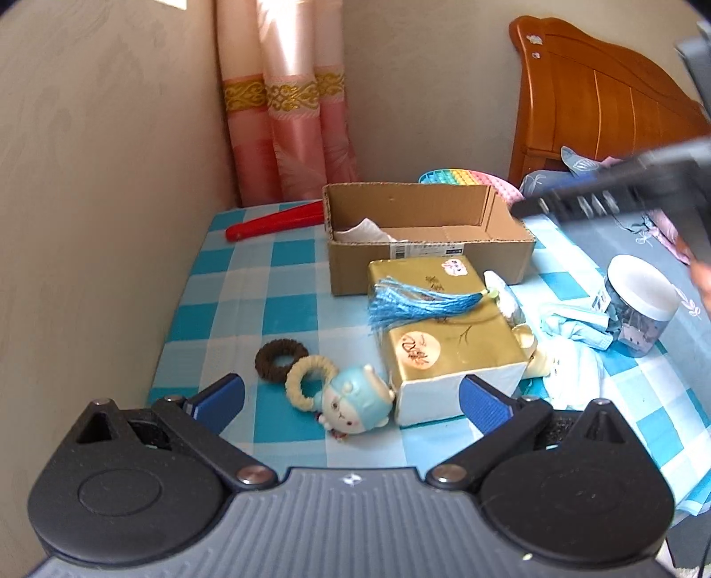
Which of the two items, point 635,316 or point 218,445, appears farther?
point 635,316

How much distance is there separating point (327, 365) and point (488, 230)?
0.305 m

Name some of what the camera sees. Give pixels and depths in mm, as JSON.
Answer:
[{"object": "plush doll", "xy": [355, 402], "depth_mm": 209}, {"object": "checked table", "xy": [249, 284], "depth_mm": 372}, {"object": "cardboard box", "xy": [426, 248], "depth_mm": 310}]

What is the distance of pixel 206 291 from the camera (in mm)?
365

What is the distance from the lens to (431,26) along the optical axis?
0.834 meters

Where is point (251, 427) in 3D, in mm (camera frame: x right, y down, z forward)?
(-79, 101, 238)

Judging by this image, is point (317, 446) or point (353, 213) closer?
point (317, 446)

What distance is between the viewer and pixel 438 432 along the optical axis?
0.230 m

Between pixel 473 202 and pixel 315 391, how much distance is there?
1.075 feet

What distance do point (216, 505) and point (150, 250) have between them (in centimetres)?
31.6

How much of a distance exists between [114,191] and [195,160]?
228 millimetres

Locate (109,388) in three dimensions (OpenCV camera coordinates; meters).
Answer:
(-0.186, 0.069, 0.199)

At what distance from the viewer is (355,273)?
1.077 ft

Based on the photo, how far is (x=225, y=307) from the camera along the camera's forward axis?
0.345 metres

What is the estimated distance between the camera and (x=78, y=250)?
0.175 meters

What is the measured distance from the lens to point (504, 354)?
0.689 ft

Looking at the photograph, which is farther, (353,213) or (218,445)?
(353,213)

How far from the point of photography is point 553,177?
95.6cm
